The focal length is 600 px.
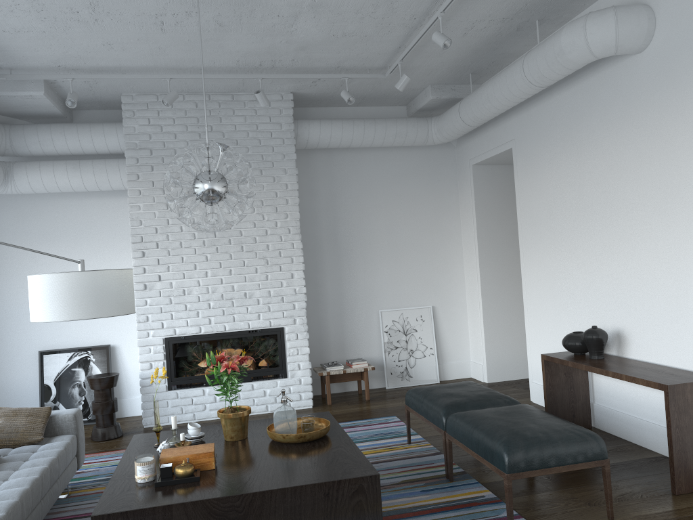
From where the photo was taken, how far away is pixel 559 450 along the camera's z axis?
10.1 feet

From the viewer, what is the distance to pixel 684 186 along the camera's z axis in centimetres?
371

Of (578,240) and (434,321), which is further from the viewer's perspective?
(434,321)

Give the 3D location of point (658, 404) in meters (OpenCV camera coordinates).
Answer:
(2.11, 0.98, 4.05)

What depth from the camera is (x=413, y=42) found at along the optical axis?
188 inches

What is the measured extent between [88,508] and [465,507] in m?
2.33

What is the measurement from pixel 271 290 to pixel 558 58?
3367mm

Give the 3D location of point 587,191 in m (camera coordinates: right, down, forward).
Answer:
(1.88, -0.53, 4.67)

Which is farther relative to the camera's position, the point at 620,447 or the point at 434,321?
the point at 434,321

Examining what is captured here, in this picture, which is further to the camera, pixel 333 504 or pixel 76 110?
pixel 76 110

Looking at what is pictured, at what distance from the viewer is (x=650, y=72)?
12.9ft

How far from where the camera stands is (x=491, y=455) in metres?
3.16

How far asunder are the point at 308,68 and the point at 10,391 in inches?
171

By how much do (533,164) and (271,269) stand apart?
8.85 feet

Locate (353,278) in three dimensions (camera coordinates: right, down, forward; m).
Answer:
(0.08, 0.21, 6.82)

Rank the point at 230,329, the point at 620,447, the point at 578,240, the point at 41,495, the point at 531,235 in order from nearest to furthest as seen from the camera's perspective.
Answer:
the point at 41,495 → the point at 620,447 → the point at 578,240 → the point at 531,235 → the point at 230,329

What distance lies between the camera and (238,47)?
4.83 m

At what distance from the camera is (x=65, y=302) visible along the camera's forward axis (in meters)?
2.46

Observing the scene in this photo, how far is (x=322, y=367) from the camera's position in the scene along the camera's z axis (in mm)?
6457

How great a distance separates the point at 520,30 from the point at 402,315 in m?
3.30

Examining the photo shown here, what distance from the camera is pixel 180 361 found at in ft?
19.2

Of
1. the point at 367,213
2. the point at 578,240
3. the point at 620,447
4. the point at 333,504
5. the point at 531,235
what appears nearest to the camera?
the point at 333,504

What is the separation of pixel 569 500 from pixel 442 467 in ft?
2.92
